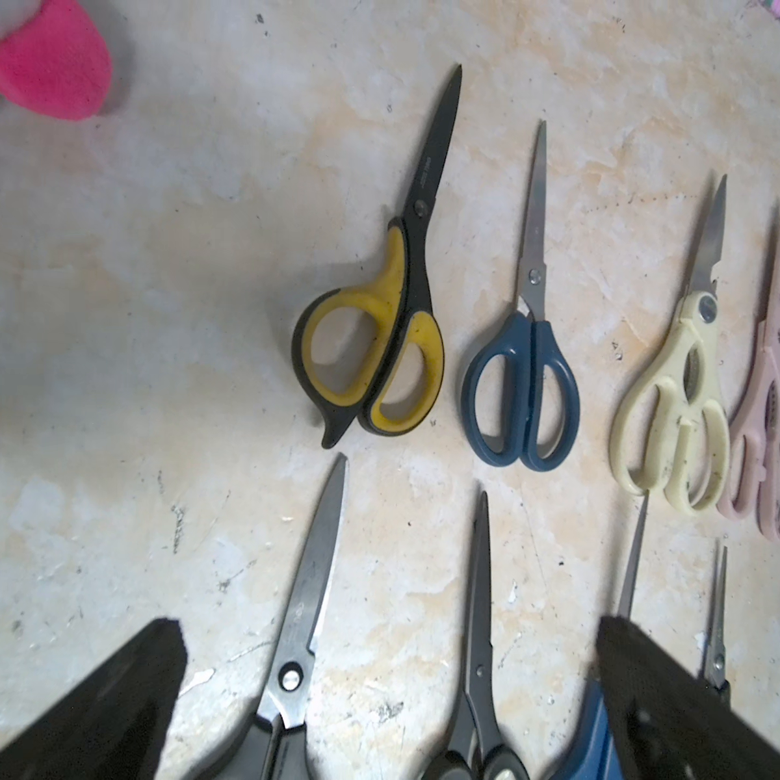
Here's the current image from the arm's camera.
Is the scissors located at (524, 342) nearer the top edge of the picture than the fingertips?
yes
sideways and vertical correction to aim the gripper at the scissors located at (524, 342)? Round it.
right 6 cm, up 1 cm
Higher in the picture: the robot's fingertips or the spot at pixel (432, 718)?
the robot's fingertips
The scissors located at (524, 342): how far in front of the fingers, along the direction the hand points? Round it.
about 14 cm
